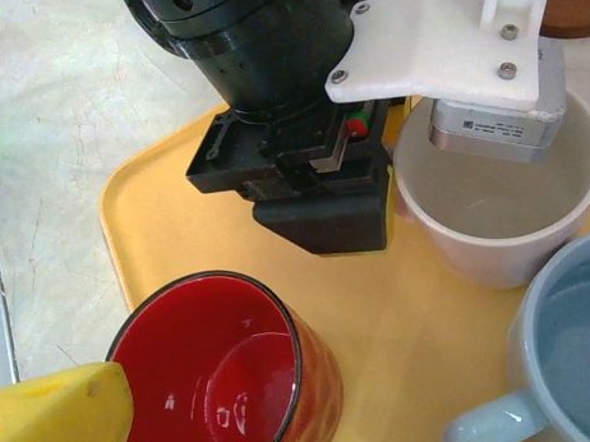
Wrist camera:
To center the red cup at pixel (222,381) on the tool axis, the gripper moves 3.2 in left and 5.4 in down.
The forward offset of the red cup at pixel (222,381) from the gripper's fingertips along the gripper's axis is 5.2 in.
